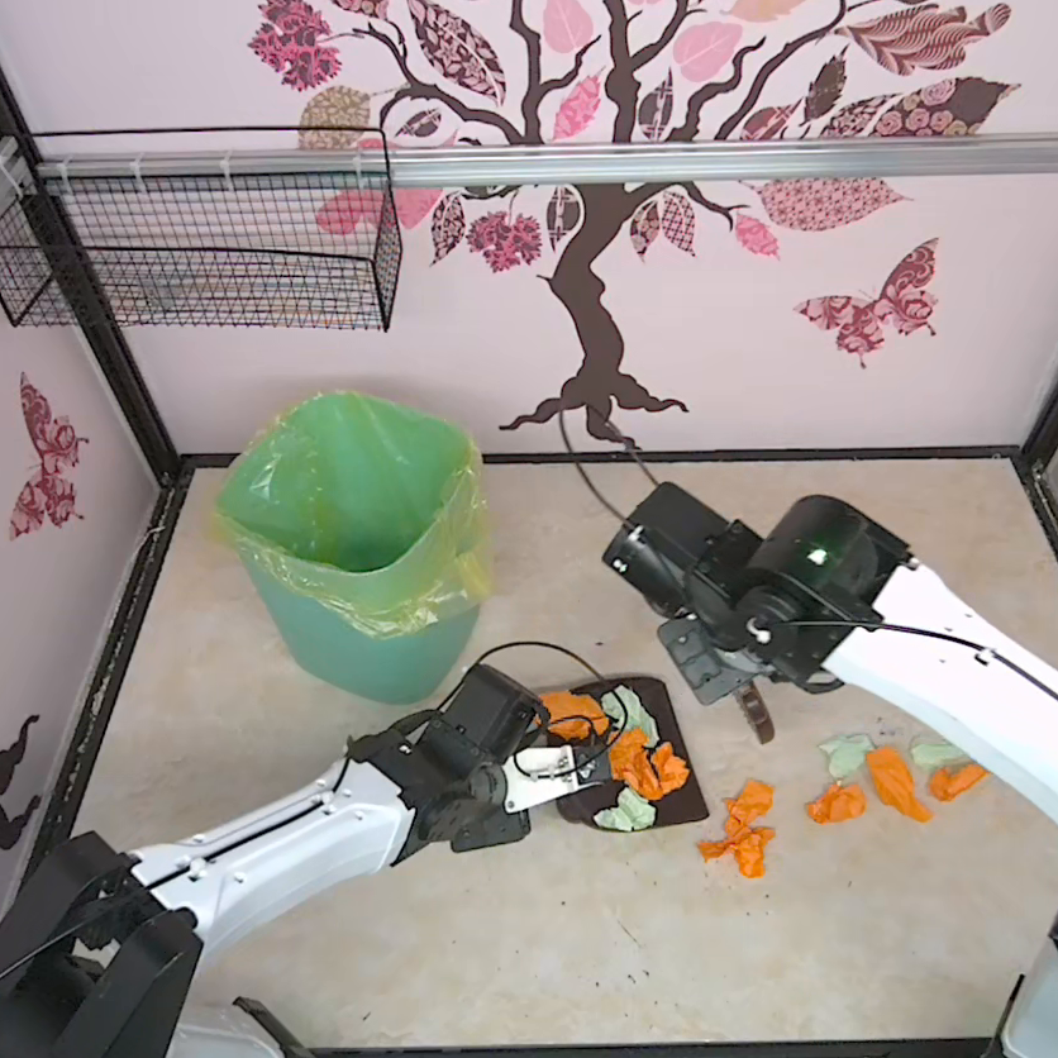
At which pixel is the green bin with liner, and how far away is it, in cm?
(358, 524), 107.5 cm
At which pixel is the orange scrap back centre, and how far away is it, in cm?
(743, 811), 90.1 cm
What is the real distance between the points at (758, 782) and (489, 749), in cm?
36.5
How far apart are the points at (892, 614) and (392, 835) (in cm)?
33.7
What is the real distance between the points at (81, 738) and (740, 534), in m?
0.843
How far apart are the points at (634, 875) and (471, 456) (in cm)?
43.3
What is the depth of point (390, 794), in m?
0.595
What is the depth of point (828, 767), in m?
0.944
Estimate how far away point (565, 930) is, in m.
0.854
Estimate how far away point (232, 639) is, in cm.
104.6
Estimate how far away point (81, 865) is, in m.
0.449
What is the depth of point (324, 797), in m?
0.565
